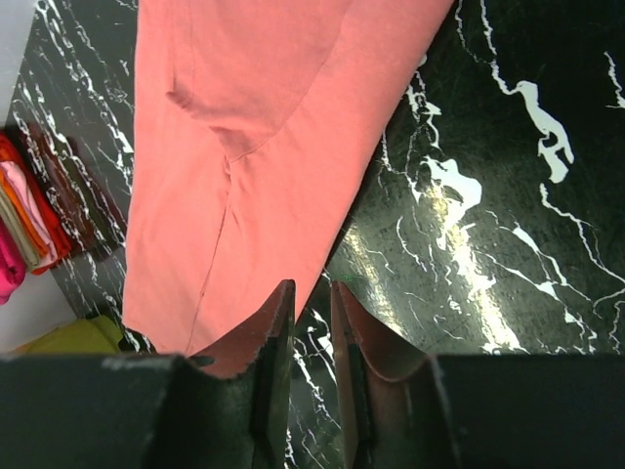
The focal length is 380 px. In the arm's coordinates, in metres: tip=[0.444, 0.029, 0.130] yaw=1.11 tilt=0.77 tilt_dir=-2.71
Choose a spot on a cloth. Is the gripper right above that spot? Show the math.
Cloth: at (270, 98)
Spot straight below the gripper: (428, 207)
Error right in the picture ≈ -0.119 m
Error up in the picture ≈ 0.060 m
Picture right, in the arm's axes = (cos(yaw), sin(yaw)) = (cos(1.11), sin(1.11)) = (0.445, 0.896)
Picture up, in the arm's axes = (-sin(yaw), cos(yaw)) = (-0.896, 0.445)
Move = error right × picture right + error up × picture up = -0.119 × (0.445, 0.896) + 0.060 × (-0.896, 0.445) = (-0.107, -0.080) m
Goal = tip + move = (0.444, 0.029) + (-0.107, -0.080) = (0.337, -0.051) m
Distance to move = √((-0.107)² + (-0.080)²) = 0.134 m
Lined up (within 0.02 m)? 0.134 ≥ 0.02, so no
